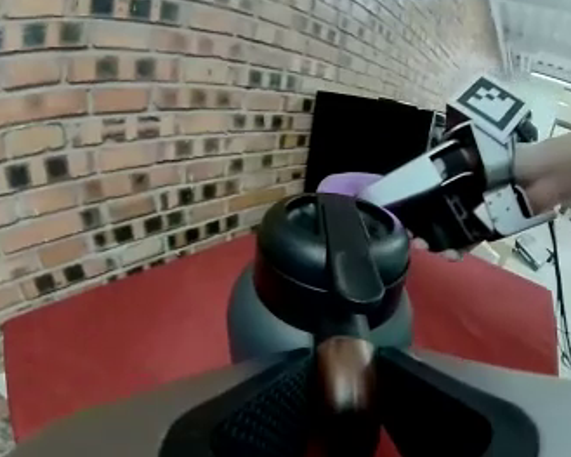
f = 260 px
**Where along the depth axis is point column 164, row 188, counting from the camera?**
63.5 centimetres.

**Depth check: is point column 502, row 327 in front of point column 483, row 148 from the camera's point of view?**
No.

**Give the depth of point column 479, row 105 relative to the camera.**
17.6 centimetres.

